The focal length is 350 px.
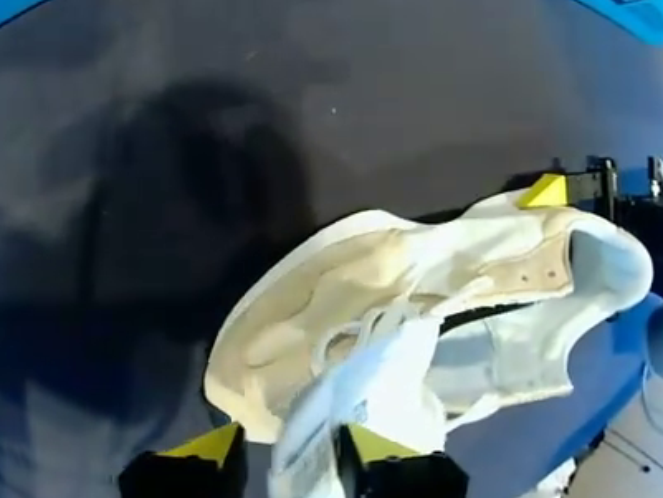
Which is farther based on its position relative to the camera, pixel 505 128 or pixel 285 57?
pixel 505 128

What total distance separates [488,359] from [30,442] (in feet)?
1.107

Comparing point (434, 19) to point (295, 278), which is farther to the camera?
point (434, 19)

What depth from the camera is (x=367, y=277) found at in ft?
0.538

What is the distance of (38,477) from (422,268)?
33.3 cm

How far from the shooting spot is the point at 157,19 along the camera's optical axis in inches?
6.36

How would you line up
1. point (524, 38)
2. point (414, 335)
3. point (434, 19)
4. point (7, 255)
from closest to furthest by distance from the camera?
1. point (414, 335)
2. point (7, 255)
3. point (434, 19)
4. point (524, 38)

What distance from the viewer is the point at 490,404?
0.525 feet

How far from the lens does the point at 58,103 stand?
15.0cm

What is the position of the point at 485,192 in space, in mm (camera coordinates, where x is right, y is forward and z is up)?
(117, 246, 45)

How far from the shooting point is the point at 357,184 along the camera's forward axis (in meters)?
0.214

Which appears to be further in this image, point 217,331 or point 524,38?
point 524,38

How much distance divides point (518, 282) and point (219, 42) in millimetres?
207

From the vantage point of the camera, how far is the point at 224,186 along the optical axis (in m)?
0.190

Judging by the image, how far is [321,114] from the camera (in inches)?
7.93

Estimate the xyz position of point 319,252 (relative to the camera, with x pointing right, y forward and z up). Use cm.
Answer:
(-0.6, 18.7, -0.2)

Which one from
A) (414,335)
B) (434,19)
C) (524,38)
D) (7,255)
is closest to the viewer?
(414,335)

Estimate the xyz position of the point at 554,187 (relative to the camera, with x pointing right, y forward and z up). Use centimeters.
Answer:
(15.5, 20.4, 4.6)

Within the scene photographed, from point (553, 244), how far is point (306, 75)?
0.549 ft

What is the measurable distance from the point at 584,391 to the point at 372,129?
0.429m

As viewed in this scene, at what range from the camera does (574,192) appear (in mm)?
205

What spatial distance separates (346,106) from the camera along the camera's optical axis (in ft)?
0.673

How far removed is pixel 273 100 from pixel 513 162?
0.190m
